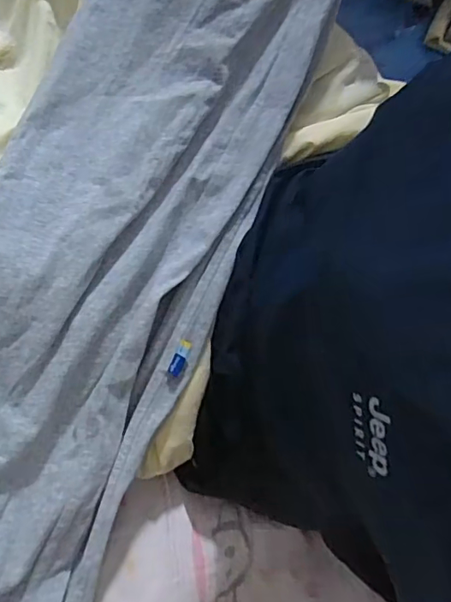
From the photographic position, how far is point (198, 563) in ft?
1.453

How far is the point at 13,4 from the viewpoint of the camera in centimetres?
48.5

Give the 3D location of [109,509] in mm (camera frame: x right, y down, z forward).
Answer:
(-93, 152, 376)

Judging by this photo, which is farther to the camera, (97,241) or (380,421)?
(97,241)

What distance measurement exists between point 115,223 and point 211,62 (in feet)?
0.558

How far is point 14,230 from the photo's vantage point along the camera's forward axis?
13.68 inches

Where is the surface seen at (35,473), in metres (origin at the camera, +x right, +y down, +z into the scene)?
(-0.154, 0.133, 0.378)

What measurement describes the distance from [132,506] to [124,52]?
0.398m

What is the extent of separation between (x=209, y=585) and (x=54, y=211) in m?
0.334

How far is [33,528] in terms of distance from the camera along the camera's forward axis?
1.186 feet

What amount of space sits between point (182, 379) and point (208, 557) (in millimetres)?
157

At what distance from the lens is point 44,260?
0.351 meters

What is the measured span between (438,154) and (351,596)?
366 mm

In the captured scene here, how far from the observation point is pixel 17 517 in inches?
14.20

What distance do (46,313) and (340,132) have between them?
0.986 ft

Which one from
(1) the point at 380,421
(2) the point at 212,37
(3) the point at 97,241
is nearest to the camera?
(1) the point at 380,421

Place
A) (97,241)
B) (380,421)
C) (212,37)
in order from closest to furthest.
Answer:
(380,421)
(97,241)
(212,37)

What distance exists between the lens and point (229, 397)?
0.415 m

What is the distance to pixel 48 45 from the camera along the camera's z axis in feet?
1.552

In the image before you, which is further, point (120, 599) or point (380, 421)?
point (120, 599)

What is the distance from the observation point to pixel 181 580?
431mm

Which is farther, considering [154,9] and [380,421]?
[154,9]

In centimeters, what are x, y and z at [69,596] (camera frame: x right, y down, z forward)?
(-12.3, 21.7, 37.8)
